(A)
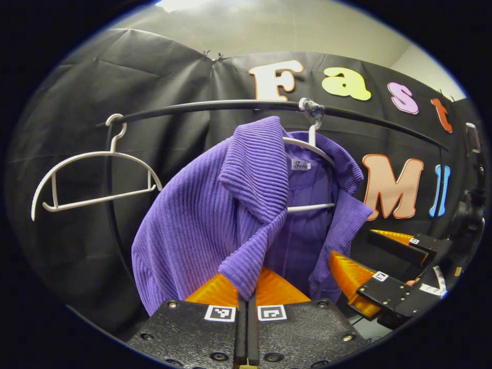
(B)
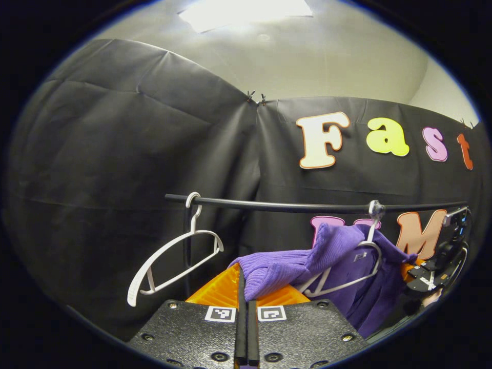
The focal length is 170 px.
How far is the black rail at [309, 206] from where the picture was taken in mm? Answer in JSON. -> {"value_mm": 262}
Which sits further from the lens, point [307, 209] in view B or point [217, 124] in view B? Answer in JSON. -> {"value": "point [217, 124] in view B"}
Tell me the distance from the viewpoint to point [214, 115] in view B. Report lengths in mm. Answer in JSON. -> {"value_mm": 627}
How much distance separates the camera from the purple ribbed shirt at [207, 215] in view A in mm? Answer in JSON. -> {"value_mm": 131}
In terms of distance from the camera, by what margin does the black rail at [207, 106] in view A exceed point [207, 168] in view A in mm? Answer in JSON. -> {"value_mm": 83}
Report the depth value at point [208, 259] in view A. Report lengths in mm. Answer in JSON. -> {"value_mm": 127}
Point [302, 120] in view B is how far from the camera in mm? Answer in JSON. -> {"value_mm": 755}
